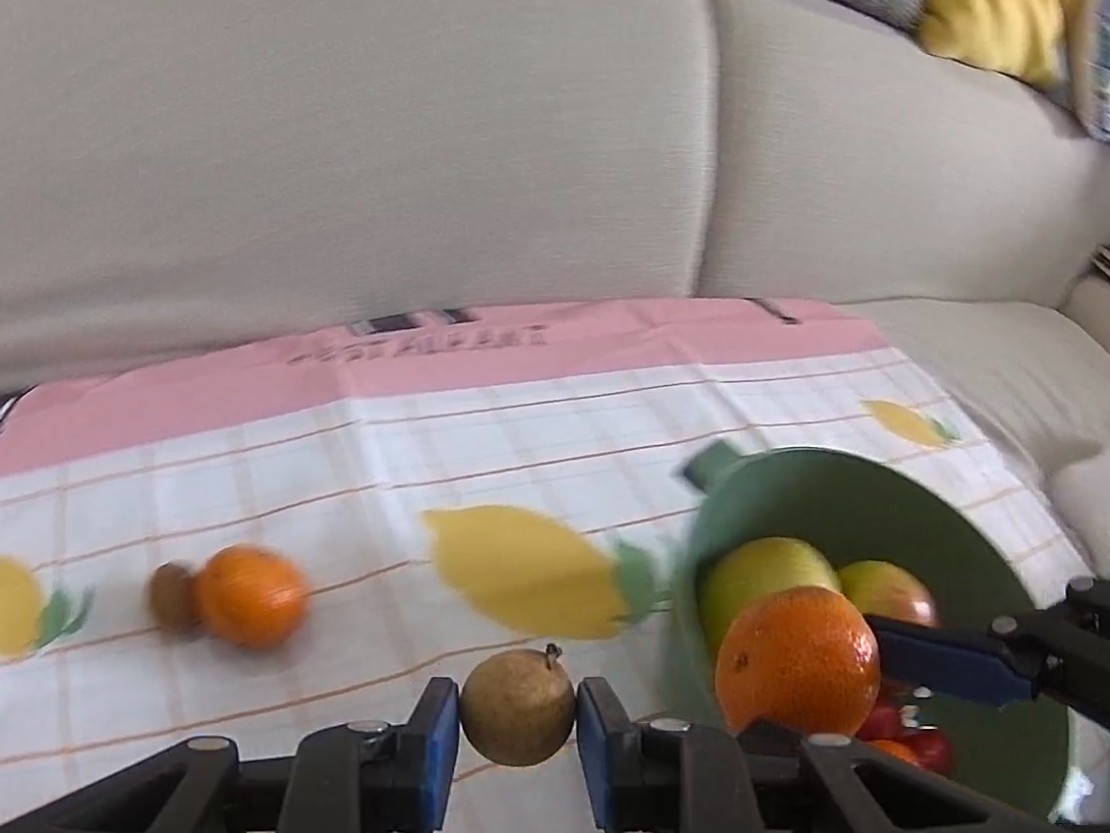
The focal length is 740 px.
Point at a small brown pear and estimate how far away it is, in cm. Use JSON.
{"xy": [519, 705], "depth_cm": 14.2}
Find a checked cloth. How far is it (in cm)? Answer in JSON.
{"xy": [287, 476], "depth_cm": 35.6}
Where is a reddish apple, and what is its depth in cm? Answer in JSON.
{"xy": [891, 583], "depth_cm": 30.5}
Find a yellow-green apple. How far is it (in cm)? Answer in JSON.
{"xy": [768, 570], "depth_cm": 29.4}
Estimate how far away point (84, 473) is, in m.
0.339
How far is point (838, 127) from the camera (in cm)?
57.3
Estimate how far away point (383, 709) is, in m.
0.285
